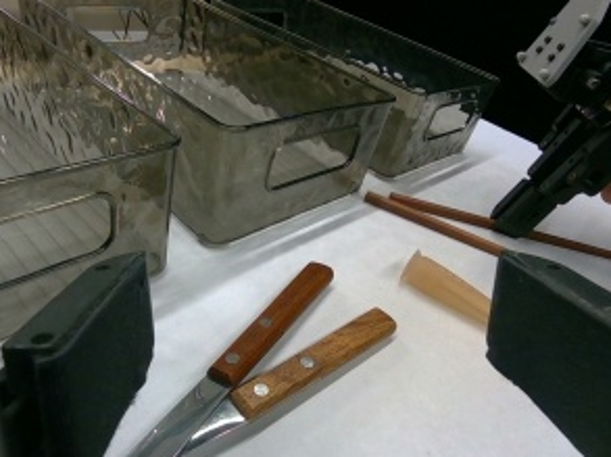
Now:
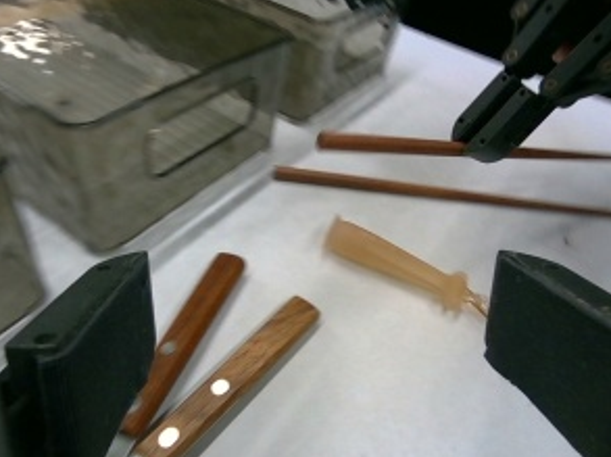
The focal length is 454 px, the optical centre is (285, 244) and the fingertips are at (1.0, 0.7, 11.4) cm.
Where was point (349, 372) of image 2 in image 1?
[419, 381]
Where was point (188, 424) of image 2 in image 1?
[278, 384]
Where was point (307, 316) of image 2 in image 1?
[385, 324]
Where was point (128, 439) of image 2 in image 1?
[224, 386]
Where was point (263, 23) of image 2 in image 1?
[372, 87]
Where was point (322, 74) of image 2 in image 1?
[412, 140]
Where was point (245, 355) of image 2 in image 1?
[330, 343]
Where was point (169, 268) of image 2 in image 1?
[265, 268]
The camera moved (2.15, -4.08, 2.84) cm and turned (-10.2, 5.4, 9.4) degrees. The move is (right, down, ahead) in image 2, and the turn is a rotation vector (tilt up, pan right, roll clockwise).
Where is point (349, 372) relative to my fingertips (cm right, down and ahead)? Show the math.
Match in image 1: (419, 381)
Lens distortion: small
With the camera's turn undone = (419, 381) rotated by (10.2, -5.4, -9.4) degrees = (383, 276)
Disparity in y = 276 - 372 = -96 px
Pixels from centre = 276 - 244 = 32 px
Depth = (focal length * move down - pixels from centre * move ahead) / disparity = (454 * (-4.08) - 32 * 2.84) / (-96) = (-1852.32 - 90.88) / (-96) = -1943.2 / (-96) = 20.2 cm
Right of the camera = (x - centre x) * depth / focal length = (349 - 285) * 20.2 / 454 = 2.8 cm
Down from the camera = (y - centre y) * depth / focal length = (372 - 244) * 20.2 / 454 = 5.7 cm
Offset = (right, down, depth) - fingertips = (2.8, 5.7, 20.2) - (1.0, 0.7, 11.4) = (1.8, 5.0, 8.8) cm
Would closing now pinch that exact spot? no
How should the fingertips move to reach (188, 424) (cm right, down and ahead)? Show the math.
Match in image 1: (278, 384)
Lens distortion: small
With the camera's turn undone = (278, 384) rotated by (10.2, -5.4, -9.4) degrees = (252, 303)
Disparity in y = 303 - 424 = -121 px
Pixels from centre = 303 - 244 = 59 px
Depth = (focal length * move down - pixels from centre * move ahead) / disparity = (454 * (-4.08) - 59 * 2.84) / (-121) = (-1852.32 - 167.56) / (-121) = -2019.88 / (-121) = 16.7 cm
Right of the camera = (x - centre x) * depth / focal length = (188 - 285) * 16.7 / 454 = -3.6 cm
Down from the camera = (y - centre y) * depth / focal length = (424 - 244) * 16.7 / 454 = 6.6 cm
Offset = (right, down, depth) - fingertips = (-3.6, 6.6, 16.7) - (1.0, 0.7, 11.4) = (-4.6, 5.9, 5.3) cm
Would closing now pinch that exact spot? no
